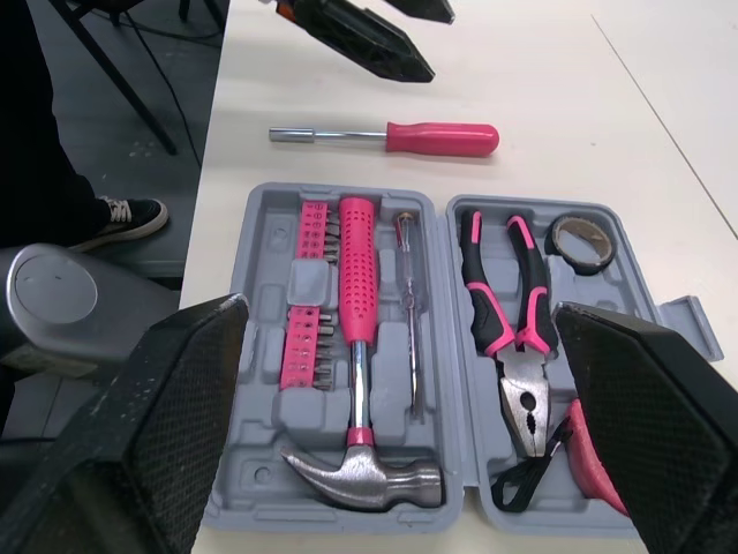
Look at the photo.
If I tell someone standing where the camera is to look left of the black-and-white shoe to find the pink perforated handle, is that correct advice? no
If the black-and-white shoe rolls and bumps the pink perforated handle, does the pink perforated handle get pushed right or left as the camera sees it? right
